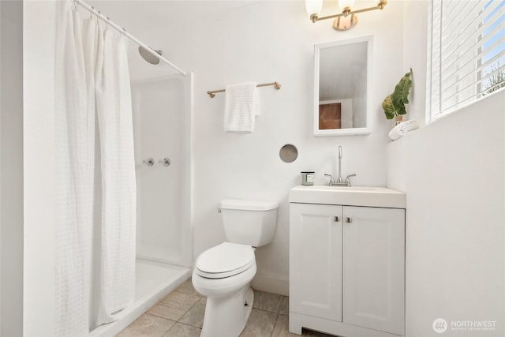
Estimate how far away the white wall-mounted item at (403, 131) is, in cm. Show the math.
Edges: (388, 136), (417, 121)
Physical span ≈ 17.1 cm
Apparent span = √((417 - 388)² + (136 - 121)²) = 33 px
Focal length ≈ 210 px
Distance from the camera = focal length · physical span / apparent span = 210 · 17.1 / 33 = 108.8 cm
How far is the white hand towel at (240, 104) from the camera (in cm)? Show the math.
Edges: (243, 82), (243, 132)
Physical span ≈ 38.9 cm
Apparent span = 132 - 82 = 50 px
Distance from the camera = focal length · physical span / apparent span = 210 · 38.9 / 50 = 163.4 cm
